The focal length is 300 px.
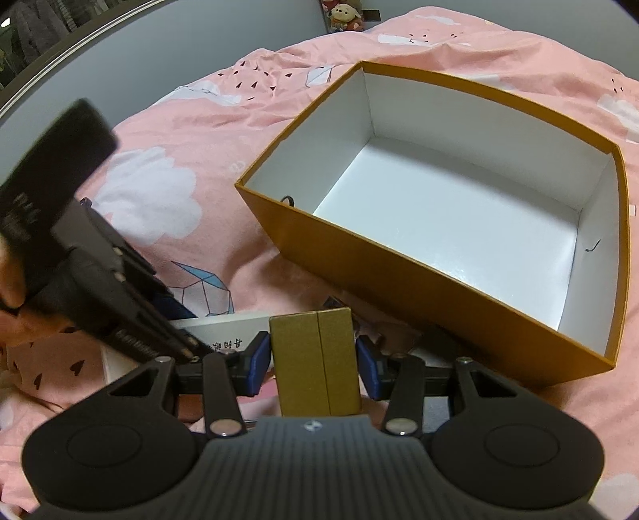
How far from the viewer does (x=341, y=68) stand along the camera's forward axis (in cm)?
41.9

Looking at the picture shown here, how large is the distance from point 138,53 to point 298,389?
145.0 cm

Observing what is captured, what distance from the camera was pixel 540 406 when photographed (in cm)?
5.2

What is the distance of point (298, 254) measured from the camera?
0.894 feet

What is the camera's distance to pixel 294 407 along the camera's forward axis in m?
0.13

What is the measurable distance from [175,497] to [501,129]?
13.94 inches

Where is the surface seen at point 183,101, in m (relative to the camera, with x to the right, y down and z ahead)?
(-0.199, -0.254, 0.368)

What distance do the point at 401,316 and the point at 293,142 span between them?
7.21 inches

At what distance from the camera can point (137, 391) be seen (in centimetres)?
6.8

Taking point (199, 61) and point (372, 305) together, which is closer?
point (372, 305)

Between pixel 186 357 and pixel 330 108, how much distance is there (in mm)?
268

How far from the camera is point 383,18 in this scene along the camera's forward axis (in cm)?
145.9

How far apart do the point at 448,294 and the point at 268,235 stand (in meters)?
0.17

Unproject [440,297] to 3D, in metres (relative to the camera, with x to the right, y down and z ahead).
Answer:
(0.077, 0.017, 0.173)

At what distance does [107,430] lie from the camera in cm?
4.5

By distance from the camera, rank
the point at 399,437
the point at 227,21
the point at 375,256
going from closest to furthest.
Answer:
the point at 399,437 → the point at 375,256 → the point at 227,21

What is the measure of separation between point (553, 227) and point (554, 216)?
0.68 inches

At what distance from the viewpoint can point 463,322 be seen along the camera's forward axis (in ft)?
0.59

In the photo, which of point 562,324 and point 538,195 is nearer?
point 562,324

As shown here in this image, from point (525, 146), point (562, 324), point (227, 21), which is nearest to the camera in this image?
point (562, 324)

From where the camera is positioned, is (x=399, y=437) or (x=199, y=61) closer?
(x=399, y=437)

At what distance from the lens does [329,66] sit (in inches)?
16.83

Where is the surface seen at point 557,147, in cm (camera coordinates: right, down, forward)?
(24.5, -12.4, 21.0)
